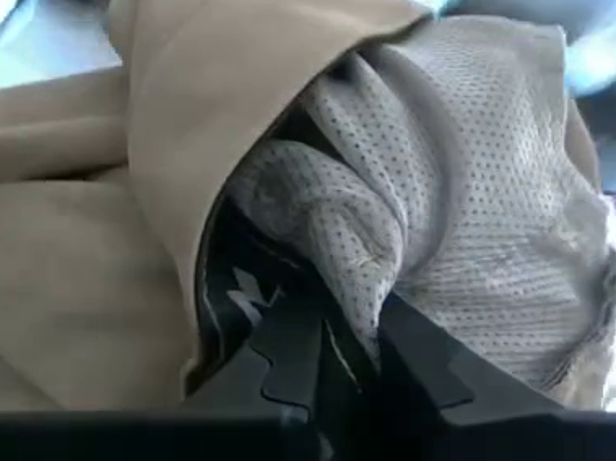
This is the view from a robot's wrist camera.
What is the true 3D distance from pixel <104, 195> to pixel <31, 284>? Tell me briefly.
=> Around 2.9 cm, point to point.
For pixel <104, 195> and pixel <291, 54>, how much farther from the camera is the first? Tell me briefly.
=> 3.6 cm farther.
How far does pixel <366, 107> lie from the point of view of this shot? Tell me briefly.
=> 10.4 cm, roughly.
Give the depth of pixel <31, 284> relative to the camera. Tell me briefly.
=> Approximately 13.1 cm.
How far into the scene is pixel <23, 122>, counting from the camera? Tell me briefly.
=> Estimated at 14.7 cm.
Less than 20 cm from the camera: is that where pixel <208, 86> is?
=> Yes.
